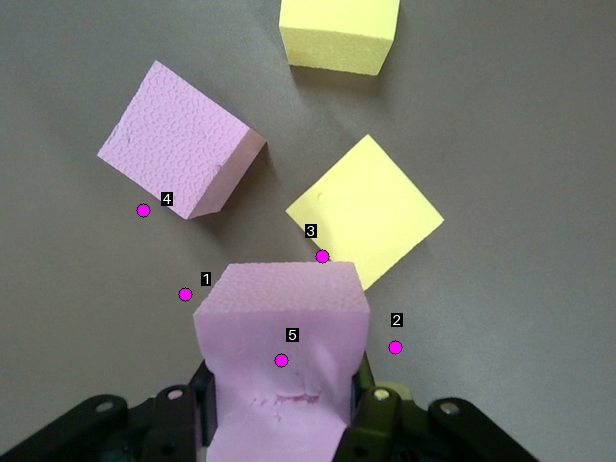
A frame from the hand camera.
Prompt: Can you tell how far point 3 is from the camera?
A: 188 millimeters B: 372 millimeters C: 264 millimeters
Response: C

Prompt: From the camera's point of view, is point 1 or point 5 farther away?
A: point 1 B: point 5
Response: A

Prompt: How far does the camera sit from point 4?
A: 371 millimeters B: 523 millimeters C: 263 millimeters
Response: C

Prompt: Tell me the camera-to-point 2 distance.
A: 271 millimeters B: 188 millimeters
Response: A

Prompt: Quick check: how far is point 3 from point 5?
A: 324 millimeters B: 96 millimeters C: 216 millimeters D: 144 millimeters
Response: D

